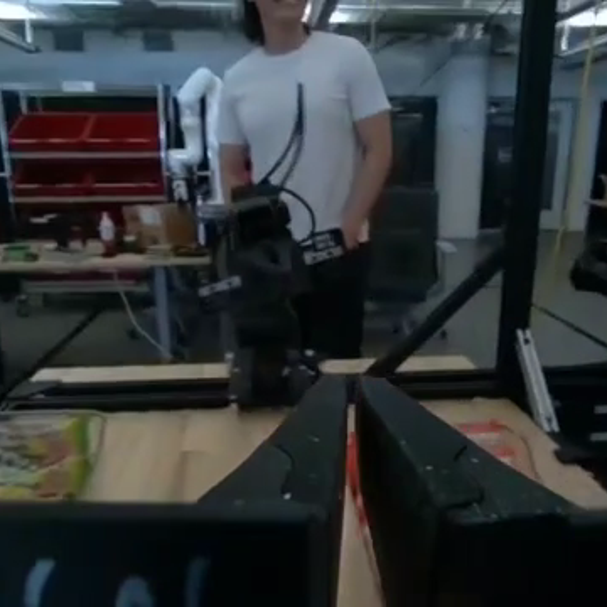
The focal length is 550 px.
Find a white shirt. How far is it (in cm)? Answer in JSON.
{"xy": [333, 68], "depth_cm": 135.0}
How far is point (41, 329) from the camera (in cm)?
393.0
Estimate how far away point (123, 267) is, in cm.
298.0
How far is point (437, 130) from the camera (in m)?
4.765
